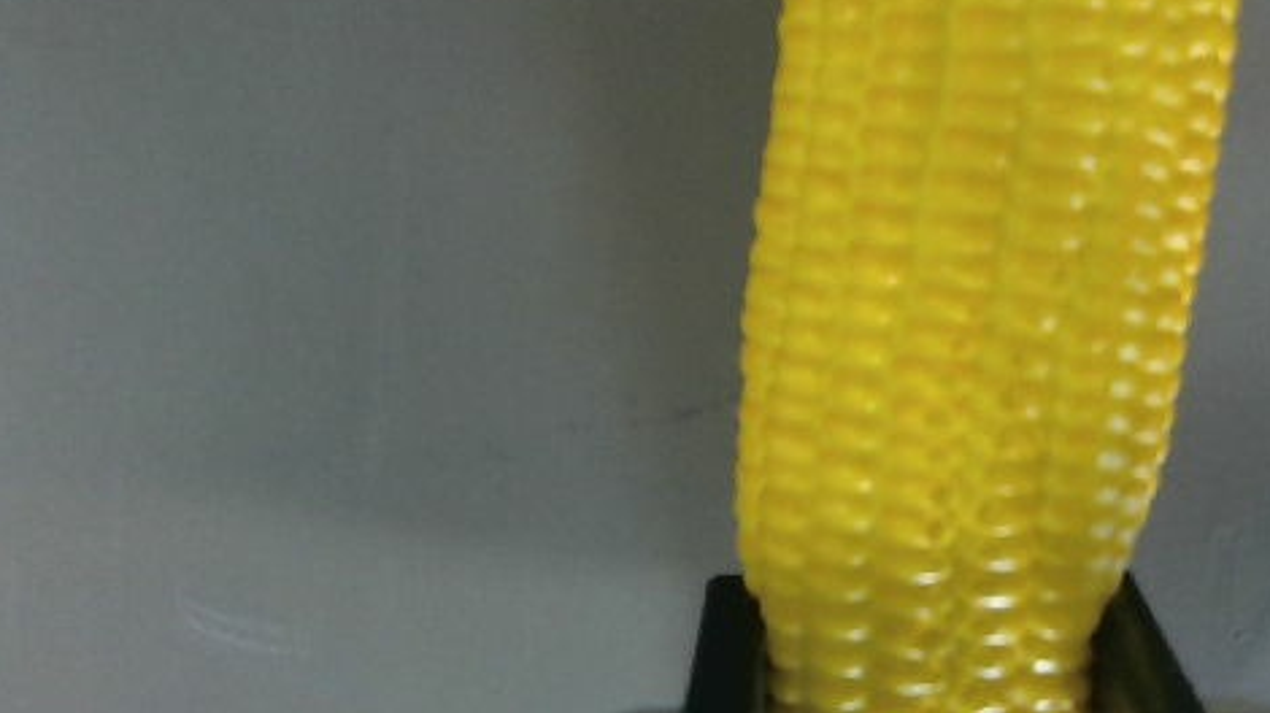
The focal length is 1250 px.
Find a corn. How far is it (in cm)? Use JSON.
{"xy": [1011, 9], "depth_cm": 13.0}
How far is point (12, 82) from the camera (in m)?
0.170
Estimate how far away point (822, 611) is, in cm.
13.7
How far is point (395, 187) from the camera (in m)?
0.174
